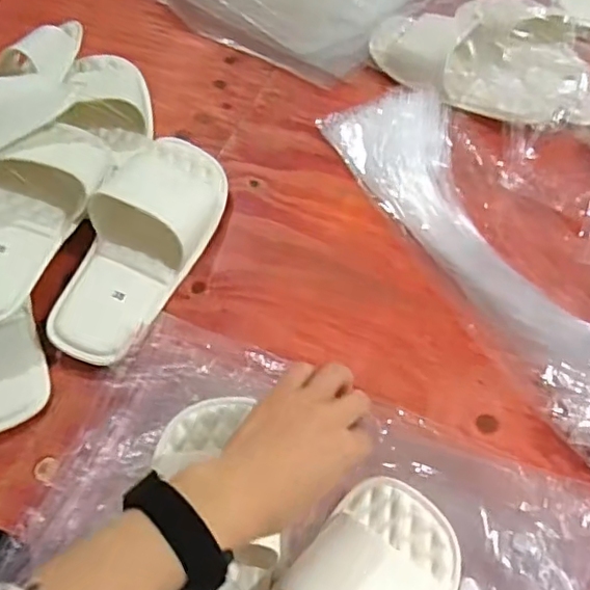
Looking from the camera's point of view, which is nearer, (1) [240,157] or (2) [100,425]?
(2) [100,425]

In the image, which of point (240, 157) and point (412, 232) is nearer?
point (412, 232)

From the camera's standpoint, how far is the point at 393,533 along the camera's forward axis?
1.461ft

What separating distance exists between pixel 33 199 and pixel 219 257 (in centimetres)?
17.4

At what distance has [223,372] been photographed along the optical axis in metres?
0.52

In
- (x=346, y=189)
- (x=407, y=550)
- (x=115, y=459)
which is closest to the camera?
(x=407, y=550)

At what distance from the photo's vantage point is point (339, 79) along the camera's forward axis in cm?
71.3

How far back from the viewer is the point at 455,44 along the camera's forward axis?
665 millimetres

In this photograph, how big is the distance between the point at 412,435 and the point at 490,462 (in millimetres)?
59

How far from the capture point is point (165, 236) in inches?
22.19

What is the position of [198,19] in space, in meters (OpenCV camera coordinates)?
(-0.118, -0.338, 0.769)

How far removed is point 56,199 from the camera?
22.52 inches

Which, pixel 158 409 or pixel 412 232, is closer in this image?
pixel 158 409

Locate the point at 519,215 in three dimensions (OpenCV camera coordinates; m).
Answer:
(0.219, -0.077, 0.606)

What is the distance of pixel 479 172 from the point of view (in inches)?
25.00

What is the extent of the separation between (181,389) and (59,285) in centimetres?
15.2

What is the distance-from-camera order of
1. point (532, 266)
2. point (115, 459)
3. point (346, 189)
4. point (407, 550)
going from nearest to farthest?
point (407, 550), point (115, 459), point (532, 266), point (346, 189)

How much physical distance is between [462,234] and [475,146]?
115 mm

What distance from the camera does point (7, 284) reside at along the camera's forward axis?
529 millimetres

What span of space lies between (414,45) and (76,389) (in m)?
0.50

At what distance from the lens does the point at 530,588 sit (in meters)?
0.43

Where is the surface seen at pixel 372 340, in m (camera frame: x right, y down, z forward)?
(0.066, 0.039, 0.536)

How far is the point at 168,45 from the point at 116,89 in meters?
0.14
